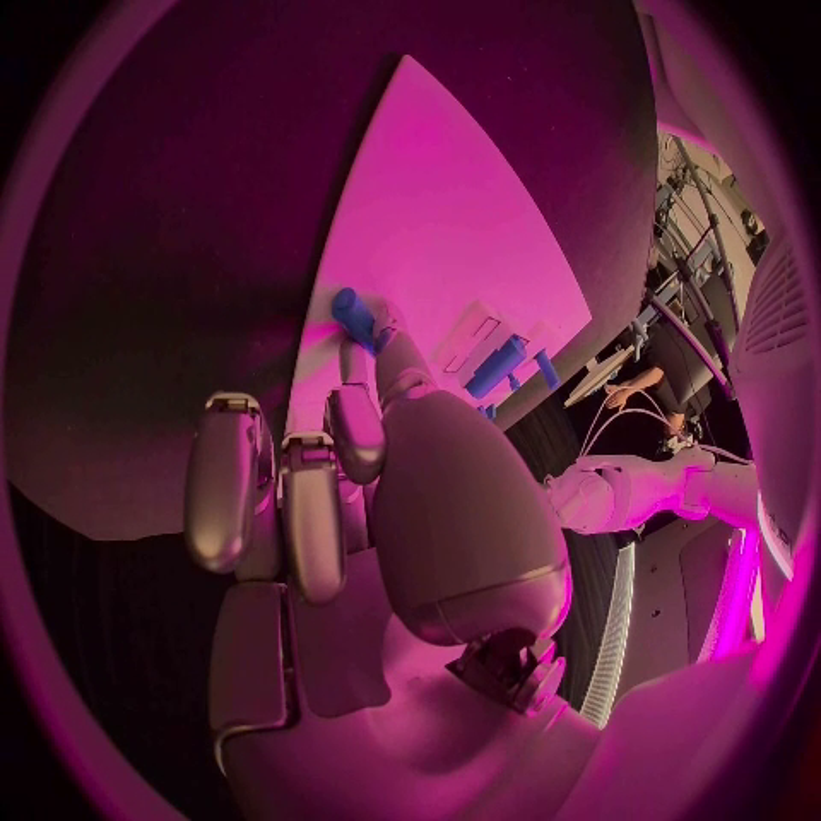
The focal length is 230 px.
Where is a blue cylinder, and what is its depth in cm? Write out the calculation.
Pixel: (346, 307)
Edge pixels: (346, 330), (369, 310)
Size in the image = √((369 - 346)² + (330 - 310)²) = 30 px
True size ≈ 1.4 cm
Depth = focal length · true size / size in the image = 230 · 1.4 / 30 = 10.7 cm
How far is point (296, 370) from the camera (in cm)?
12.9
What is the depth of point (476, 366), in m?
0.196
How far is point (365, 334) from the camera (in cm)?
11.6
